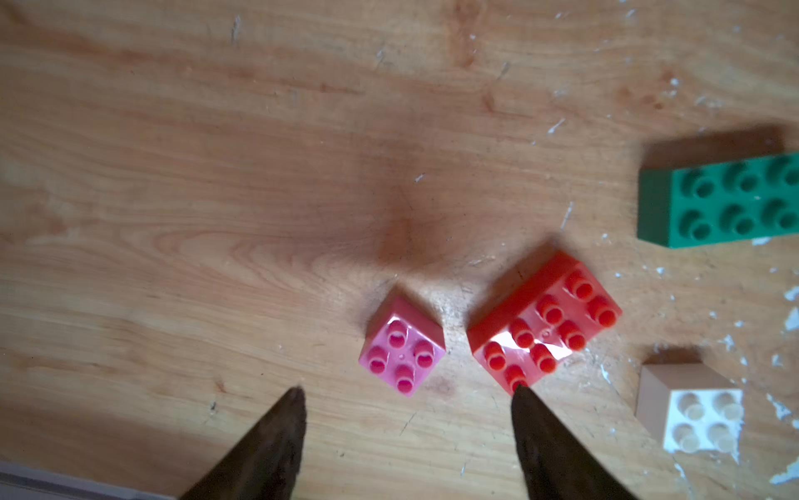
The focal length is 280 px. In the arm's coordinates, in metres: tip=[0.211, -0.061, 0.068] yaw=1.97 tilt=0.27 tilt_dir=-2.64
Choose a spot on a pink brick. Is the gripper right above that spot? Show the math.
Pink brick: pixel (402, 346)
Going straight down, the gripper lands at: (406, 340)
Error right in the picture ~ -0.001 m
Error up in the picture ~ -0.003 m
Picture right, in the arm's axes = (cos(yaw), sin(yaw)) = (cos(1.97), sin(1.97)) = (-0.389, 0.921)
Picture up, in the arm's axes = (-sin(yaw), cos(yaw)) = (-0.921, -0.389)
Move = error right * picture right + error up * picture up = -0.001 * (-0.389, 0.921) + (-0.003) * (-0.921, -0.389) = (0.003, 0.000) m
New position = tip + move = (0.211, -0.061) + (0.003, 0.000) = (0.214, -0.061) m
Length of the move = sqrt(0.003**2 + 0.000**2) = 0.003 m
Lined up (within 0.02 m)? 0.003 < 0.02, so yes
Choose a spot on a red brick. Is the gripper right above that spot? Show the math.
Red brick: pixel (544, 320)
Going straight down, the gripper lands at: (406, 340)
Error right in the picture ~ 0.062 m
Error up in the picture ~ 0.011 m
Picture right, in the arm's axes = (cos(yaw), sin(yaw)) = (cos(1.97), sin(1.97)) = (-0.389, 0.921)
Picture up, in the arm's axes = (-sin(yaw), cos(yaw)) = (-0.921, -0.389)
Move = error right * picture right + error up * picture up = 0.062 * (-0.389, 0.921) + 0.011 * (-0.921, -0.389) = (-0.034, 0.053) m
New position = tip + move = (0.211, -0.061) + (-0.034, 0.053) = (0.177, -0.008) m
Length of the move = sqrt((-0.034)**2 + 0.053**2) = 0.063 m
Lined up (within 0.02 m)? 0.063 >= 0.02, so no
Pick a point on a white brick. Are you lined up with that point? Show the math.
White brick: pixel (691, 415)
Going straight down, the gripper lands at: (406, 340)
Error right in the picture ~ 0.134 m
Error up in the picture ~ -0.034 m
Picture right, in the arm's axes = (cos(yaw), sin(yaw)) = (cos(1.97), sin(1.97)) = (-0.389, 0.921)
Picture up, in the arm's axes = (-sin(yaw), cos(yaw)) = (-0.921, -0.389)
Move = error right * picture right + error up * picture up = 0.134 * (-0.389, 0.921) + (-0.034) * (-0.921, -0.389) = (-0.021, 0.137) m
New position = tip + move = (0.211, -0.061) + (-0.021, 0.137) = (0.190, 0.076) m
Length of the move = sqrt((-0.021)**2 + 0.137**2) = 0.139 m
Lined up (within 0.02 m)? 0.139 >= 0.02, so no
